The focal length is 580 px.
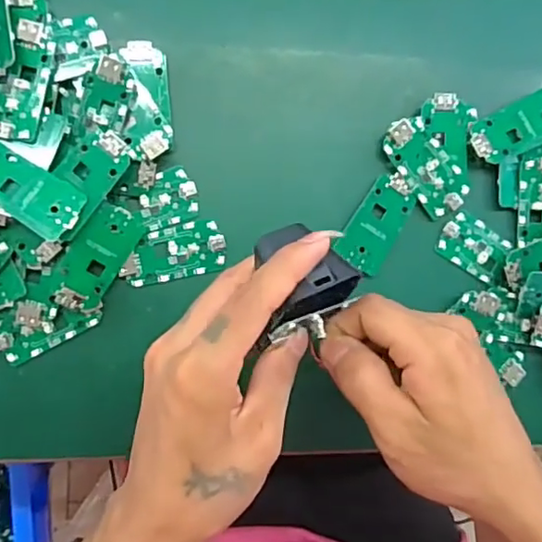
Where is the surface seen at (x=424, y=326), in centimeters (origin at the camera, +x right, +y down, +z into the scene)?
(7.0, 2.5, 26.2)

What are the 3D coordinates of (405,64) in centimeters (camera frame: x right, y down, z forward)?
(8.5, -13.1, 36.7)

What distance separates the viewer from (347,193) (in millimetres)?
356

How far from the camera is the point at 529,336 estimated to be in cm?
37.0

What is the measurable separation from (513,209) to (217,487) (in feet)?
0.83

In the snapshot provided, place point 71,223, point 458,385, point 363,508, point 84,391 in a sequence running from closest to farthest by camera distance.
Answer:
1. point 458,385
2. point 71,223
3. point 84,391
4. point 363,508

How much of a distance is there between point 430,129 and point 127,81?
0.18 m

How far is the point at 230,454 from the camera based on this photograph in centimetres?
24.6

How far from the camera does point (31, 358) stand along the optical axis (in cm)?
33.7

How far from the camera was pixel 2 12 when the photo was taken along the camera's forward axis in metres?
0.31

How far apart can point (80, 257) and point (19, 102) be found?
3.56 inches

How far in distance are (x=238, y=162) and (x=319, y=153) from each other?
0.166 feet

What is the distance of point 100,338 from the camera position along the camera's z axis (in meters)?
0.34

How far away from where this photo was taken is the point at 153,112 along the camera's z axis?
332mm

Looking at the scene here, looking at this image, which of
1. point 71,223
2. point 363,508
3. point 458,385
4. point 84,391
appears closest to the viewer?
point 458,385

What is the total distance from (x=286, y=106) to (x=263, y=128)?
0.76 inches

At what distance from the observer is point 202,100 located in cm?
35.0

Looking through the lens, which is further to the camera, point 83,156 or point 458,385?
point 83,156

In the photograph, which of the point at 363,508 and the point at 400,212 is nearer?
the point at 400,212

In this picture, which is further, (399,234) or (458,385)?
(399,234)

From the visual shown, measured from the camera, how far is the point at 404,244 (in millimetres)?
364

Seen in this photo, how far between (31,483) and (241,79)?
17.67 inches

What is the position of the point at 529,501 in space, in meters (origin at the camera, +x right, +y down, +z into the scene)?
(0.118, 0.105, 0.264)
